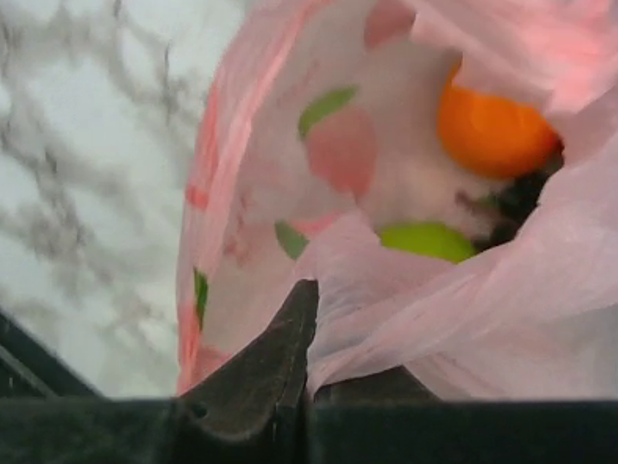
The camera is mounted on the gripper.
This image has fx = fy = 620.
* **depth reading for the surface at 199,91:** 41.6 centimetres
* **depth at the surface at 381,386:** 8.3 centimetres
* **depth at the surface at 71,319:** 42.5 centimetres
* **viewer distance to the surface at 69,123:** 43.1 centimetres
